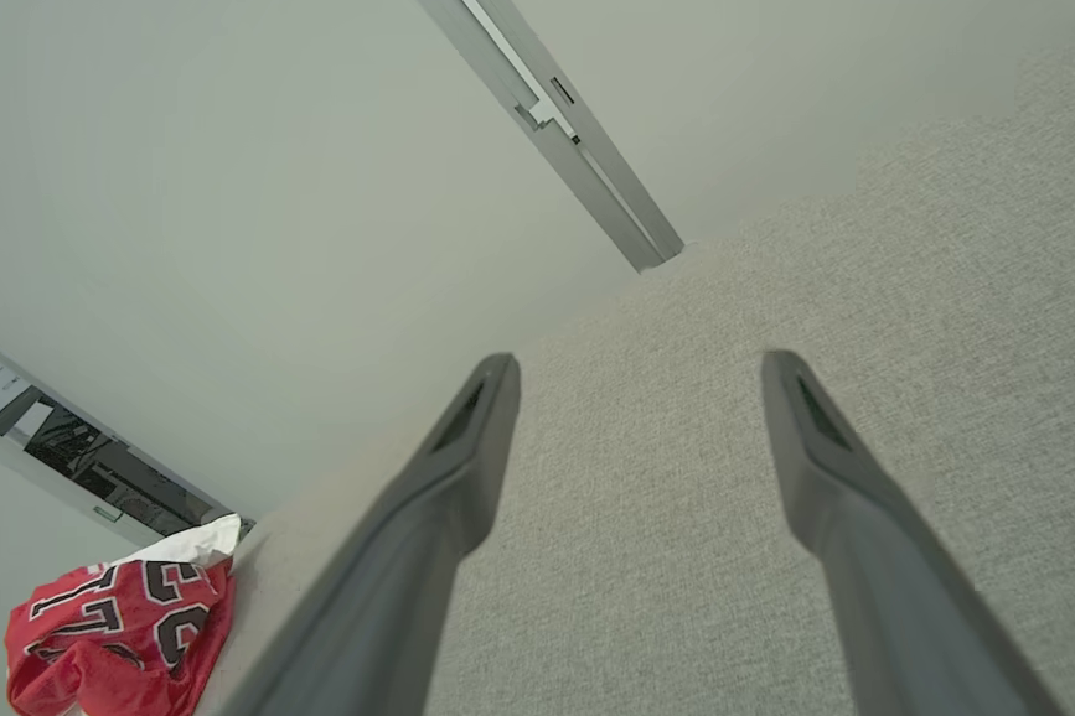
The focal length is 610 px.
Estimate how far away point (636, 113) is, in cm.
71.2
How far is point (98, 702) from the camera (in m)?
0.40
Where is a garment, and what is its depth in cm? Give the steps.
Location: (123, 634)
Edges: (29, 599), (207, 674)
Size in pixels = √((207 − 29)² + (674 − 599)²) = 193 px
Physical size ≈ 13.4 cm
Distance from the camera = focal length × physical size ÷ size in pixels = 610 × 13.4 ÷ 193 = 42.4 cm
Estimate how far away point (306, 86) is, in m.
0.72
